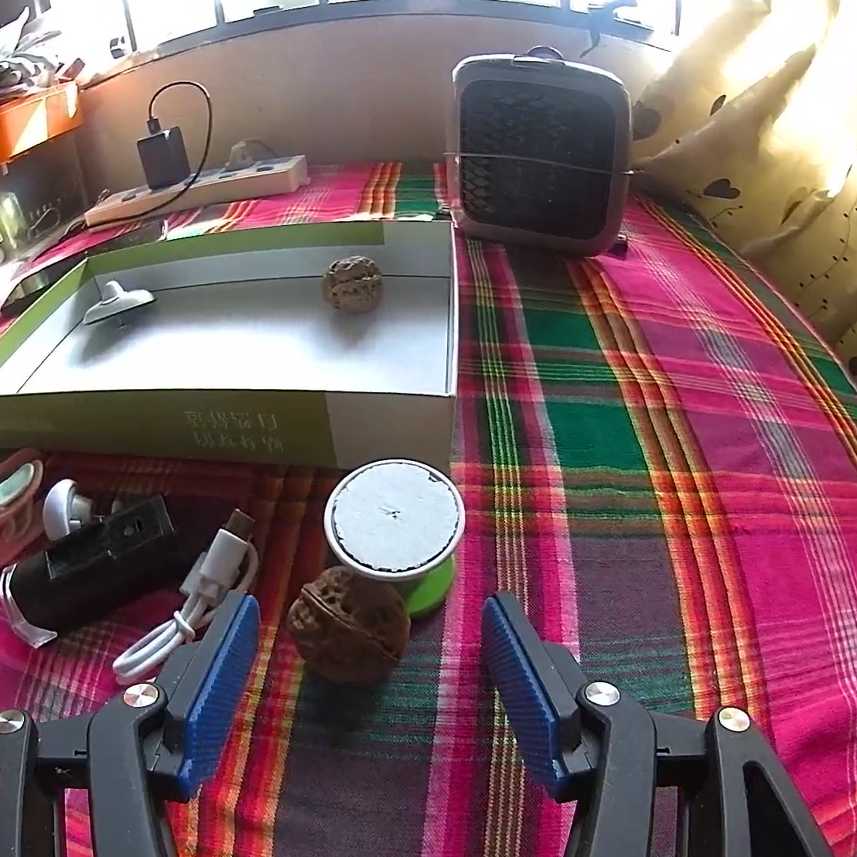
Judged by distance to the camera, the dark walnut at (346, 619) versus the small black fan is closer.
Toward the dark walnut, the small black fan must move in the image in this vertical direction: down.
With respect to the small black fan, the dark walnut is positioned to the left in the frame.
